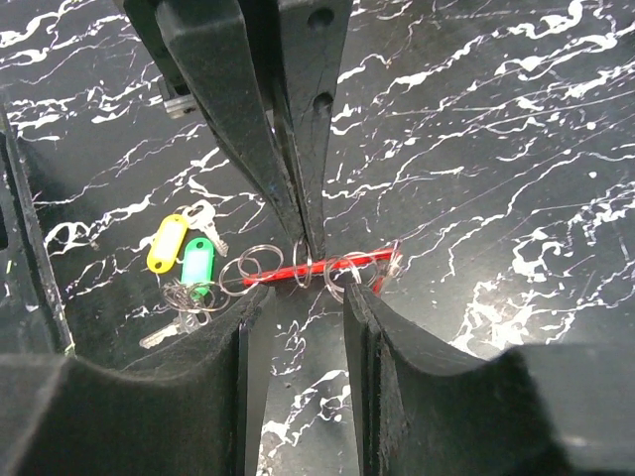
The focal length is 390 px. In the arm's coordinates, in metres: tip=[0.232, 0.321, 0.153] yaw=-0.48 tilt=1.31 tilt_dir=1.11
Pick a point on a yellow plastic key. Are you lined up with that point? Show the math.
Yellow plastic key: at (169, 240)
Where the gripper would land if lowered straight down: (315, 345)
Offset right in the image ≈ -0.112 m
Offset up in the image ≈ 0.080 m
Image right, in the arm's axes = (cos(yaw), sin(yaw)) = (cos(-0.48), sin(-0.48)) = (0.887, -0.462)
Image up, in the arm's axes = (-sin(yaw), cos(yaw)) = (0.462, 0.887)
Move = offset right × image right + offset up × image up = -0.112 × (0.887, -0.462) + 0.080 × (0.462, 0.887) = (-0.062, 0.123) m
Goal = tip + move = (0.232, 0.321) + (-0.062, 0.123) = (0.170, 0.444) m
Distance to move = √((-0.062)² + 0.123²) = 0.138 m
Lined up (within 0.02 m)? 0.138 ≥ 0.02, so no
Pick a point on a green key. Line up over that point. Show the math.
Green key: at (199, 250)
Where the gripper would land if lowered straight down: (315, 345)
Offset right in the image ≈ -0.087 m
Offset up in the image ≈ 0.072 m
Image right, in the arm's axes = (cos(yaw), sin(yaw)) = (cos(-0.48), sin(-0.48)) = (0.887, -0.462)
Image up, in the arm's axes = (-sin(yaw), cos(yaw)) = (0.462, 0.887)
Move = offset right × image right + offset up × image up = -0.087 × (0.887, -0.462) + 0.072 × (0.462, 0.887) = (-0.044, 0.104) m
Goal = tip + move = (0.232, 0.321) + (-0.044, 0.104) = (0.188, 0.425) m
Distance to move = √((-0.044)² + 0.104²) = 0.113 m
Lined up before moving (within 0.02 m)? 0.113 ≥ 0.02, so no
